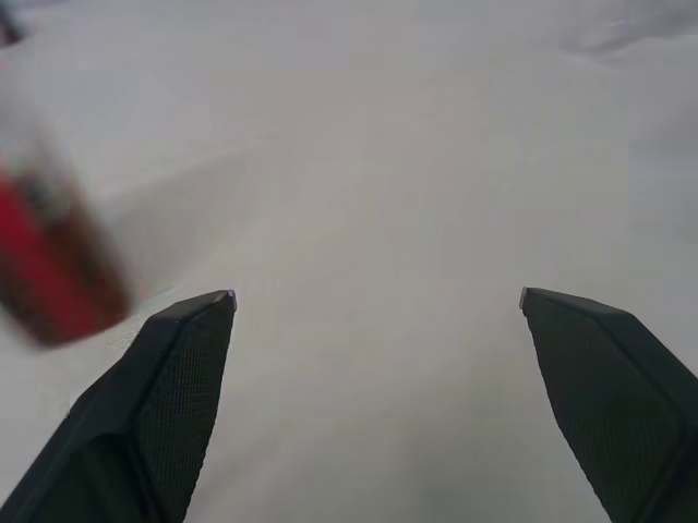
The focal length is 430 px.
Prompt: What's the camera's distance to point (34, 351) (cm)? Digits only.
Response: 18.2

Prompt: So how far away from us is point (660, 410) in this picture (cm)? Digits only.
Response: 6.0

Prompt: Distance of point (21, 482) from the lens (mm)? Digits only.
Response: 55

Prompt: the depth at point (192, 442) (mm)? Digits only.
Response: 73

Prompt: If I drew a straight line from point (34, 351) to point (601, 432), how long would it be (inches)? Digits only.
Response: 8.2

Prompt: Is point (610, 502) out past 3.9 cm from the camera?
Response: yep

